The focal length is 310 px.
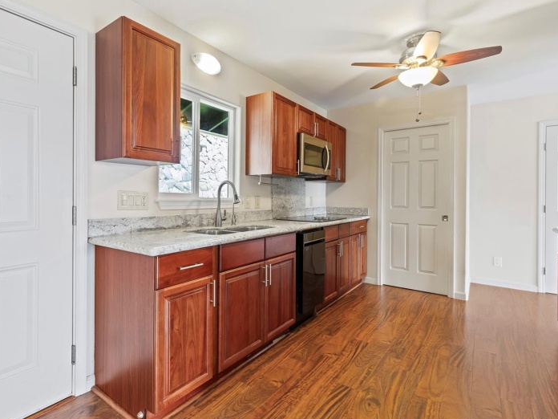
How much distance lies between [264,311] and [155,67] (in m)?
1.76

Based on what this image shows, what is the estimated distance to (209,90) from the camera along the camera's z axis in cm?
260

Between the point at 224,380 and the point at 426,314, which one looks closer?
the point at 224,380

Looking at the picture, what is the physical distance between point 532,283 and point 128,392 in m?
4.63

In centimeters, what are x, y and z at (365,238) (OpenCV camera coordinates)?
(114, 39, 418)

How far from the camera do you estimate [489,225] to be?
4.24 m

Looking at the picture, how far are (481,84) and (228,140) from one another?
116 inches

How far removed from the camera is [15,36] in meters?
1.46

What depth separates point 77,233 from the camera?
5.61 feet

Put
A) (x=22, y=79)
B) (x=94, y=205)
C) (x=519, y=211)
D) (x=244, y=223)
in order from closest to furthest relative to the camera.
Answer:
1. (x=22, y=79)
2. (x=94, y=205)
3. (x=244, y=223)
4. (x=519, y=211)

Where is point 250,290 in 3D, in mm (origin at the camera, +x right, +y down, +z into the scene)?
(-197, 542, 2064)

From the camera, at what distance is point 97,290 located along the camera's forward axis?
1.77 meters

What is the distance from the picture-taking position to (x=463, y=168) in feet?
11.8

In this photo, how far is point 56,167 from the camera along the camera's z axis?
162 centimetres

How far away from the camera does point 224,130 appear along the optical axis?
2875 millimetres

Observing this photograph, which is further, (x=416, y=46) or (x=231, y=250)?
(x=416, y=46)

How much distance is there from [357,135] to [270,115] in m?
1.87

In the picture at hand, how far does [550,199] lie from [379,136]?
2.12 metres

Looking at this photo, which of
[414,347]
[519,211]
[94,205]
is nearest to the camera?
[94,205]

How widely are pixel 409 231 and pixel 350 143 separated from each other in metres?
1.42

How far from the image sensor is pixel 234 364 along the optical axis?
201 centimetres

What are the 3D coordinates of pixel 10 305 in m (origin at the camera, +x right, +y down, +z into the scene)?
(-1.36, 0.48, 1.48)

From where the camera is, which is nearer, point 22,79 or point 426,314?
point 22,79
